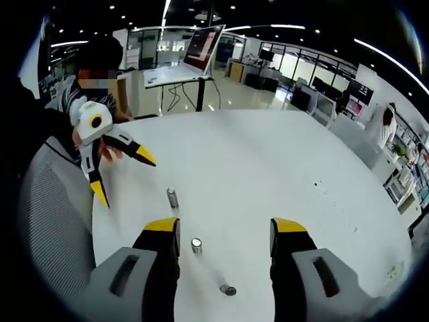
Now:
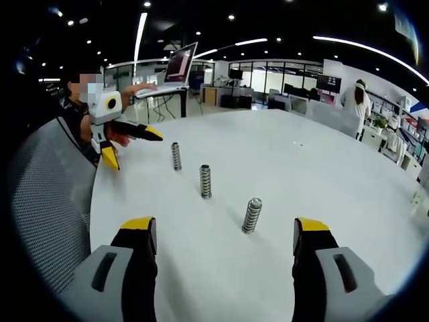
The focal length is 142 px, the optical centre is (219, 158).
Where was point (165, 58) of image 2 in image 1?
[194, 26]
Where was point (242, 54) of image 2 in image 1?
[277, 36]
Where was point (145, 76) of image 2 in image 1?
[172, 41]
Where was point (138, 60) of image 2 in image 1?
[166, 26]
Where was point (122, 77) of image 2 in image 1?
[147, 40]
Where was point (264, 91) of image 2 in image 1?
[292, 78]
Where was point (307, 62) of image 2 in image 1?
[341, 61]
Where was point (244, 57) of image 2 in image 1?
[278, 39]
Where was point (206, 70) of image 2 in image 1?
[236, 44]
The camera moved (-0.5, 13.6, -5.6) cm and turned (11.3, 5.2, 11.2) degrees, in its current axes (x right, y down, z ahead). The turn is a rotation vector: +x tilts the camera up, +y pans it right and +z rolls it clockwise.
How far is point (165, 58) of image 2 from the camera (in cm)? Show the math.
Match in image 1: (194, 26)
Lens distortion: too large to triangulate
Estimated depth ≈ 436.4 cm
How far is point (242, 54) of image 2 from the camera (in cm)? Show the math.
Match in image 1: (277, 36)
Lens distortion: too large to triangulate
Estimated depth ≈ 487.6 cm
